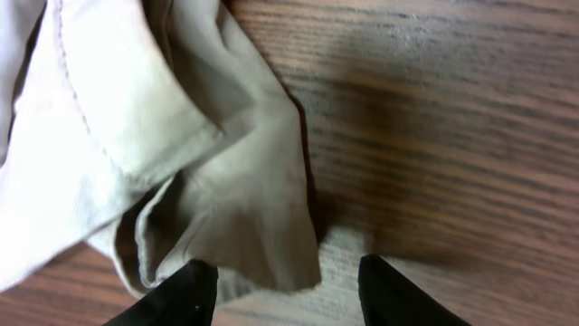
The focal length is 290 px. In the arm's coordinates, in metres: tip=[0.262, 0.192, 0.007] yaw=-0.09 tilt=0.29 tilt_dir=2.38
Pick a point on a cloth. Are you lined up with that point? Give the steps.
Cloth: pixel (151, 170)
Going straight down, the gripper lands at: (289, 261)
Error right in the image ≈ -0.031 m
Error up in the image ≈ 0.037 m
Image right, in the arm's axes = (cos(yaw), sin(yaw)) = (cos(-0.09), sin(-0.09)) = (0.996, -0.090)
Image up, in the arm's axes = (-sin(yaw), cos(yaw)) = (0.090, 0.996)
Move = error right × image right + error up × image up = -0.031 × (0.996, -0.090) + 0.037 × (0.090, 0.996) = (-0.028, 0.040) m
Goal = tip + move = (0.262, 0.192) + (-0.028, 0.040) = (0.234, 0.232) m
Length of the move = √((-0.028)² + 0.040²) = 0.049 m
Lined up (within 0.02 m)? 0.049 ≥ 0.02, so no
